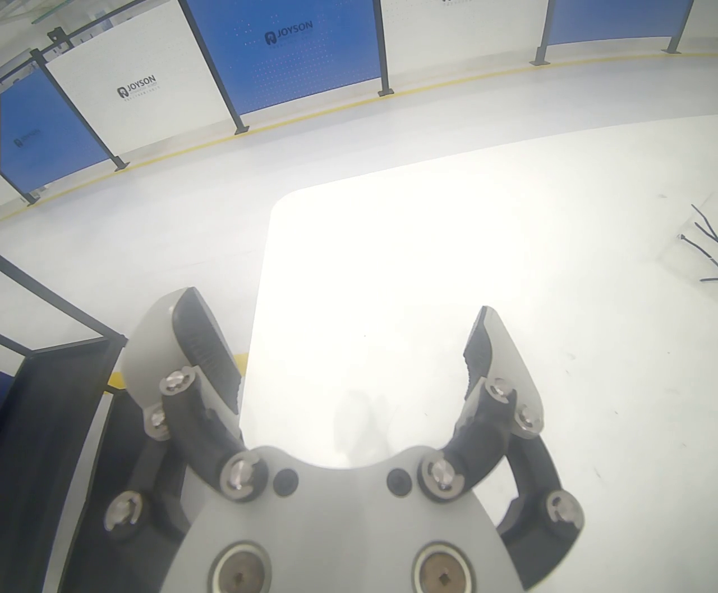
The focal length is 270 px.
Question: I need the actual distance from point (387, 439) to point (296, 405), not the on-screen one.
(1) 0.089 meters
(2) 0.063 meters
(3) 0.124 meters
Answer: (1)

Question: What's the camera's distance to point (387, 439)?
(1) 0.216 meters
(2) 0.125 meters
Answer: (1)

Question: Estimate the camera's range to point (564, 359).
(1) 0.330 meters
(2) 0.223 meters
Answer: (2)

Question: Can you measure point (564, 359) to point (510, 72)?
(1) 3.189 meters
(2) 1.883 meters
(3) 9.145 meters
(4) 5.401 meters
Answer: (1)

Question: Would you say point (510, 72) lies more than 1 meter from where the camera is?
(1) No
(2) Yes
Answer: (2)

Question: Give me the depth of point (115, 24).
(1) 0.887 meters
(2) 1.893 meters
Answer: (2)

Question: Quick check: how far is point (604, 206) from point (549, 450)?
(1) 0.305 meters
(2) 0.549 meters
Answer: (1)

